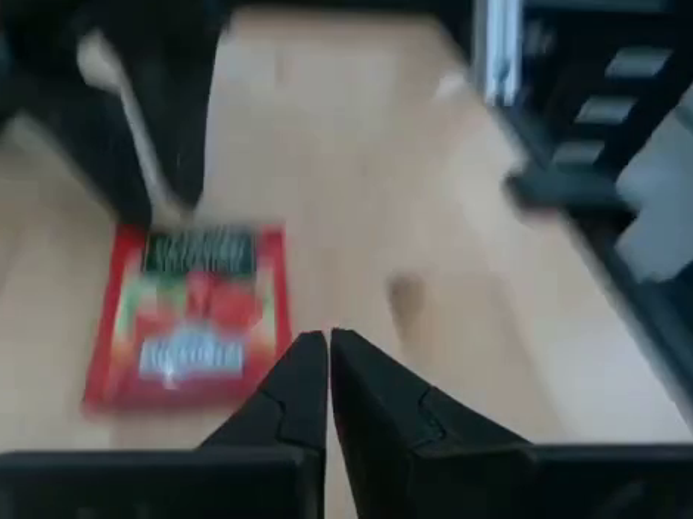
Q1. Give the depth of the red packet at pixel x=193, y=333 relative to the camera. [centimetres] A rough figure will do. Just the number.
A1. 16

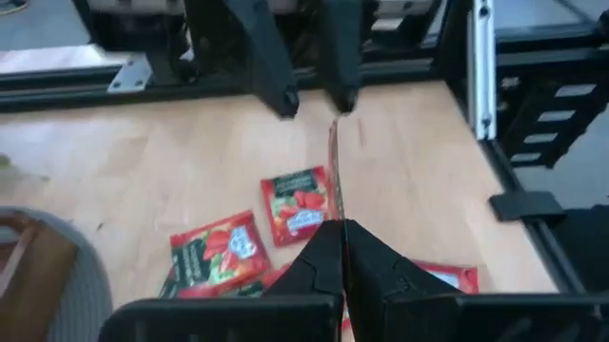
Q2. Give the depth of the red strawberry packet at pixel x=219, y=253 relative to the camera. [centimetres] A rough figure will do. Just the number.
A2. 26

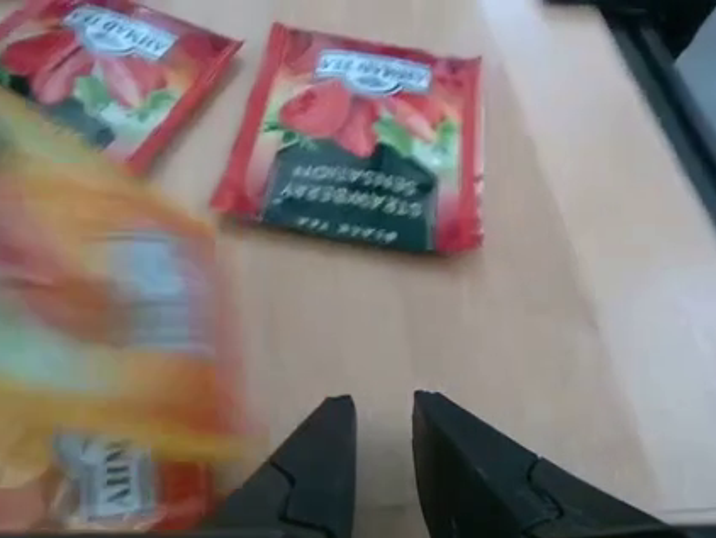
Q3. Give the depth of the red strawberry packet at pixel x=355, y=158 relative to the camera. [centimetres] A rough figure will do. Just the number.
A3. 14

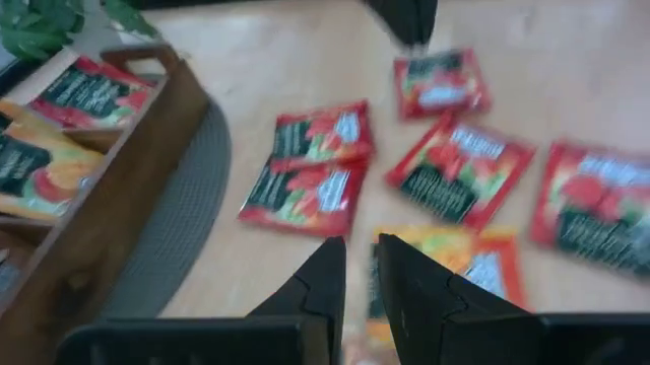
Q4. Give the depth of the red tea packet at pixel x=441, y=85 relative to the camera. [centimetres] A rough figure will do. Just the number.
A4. 25

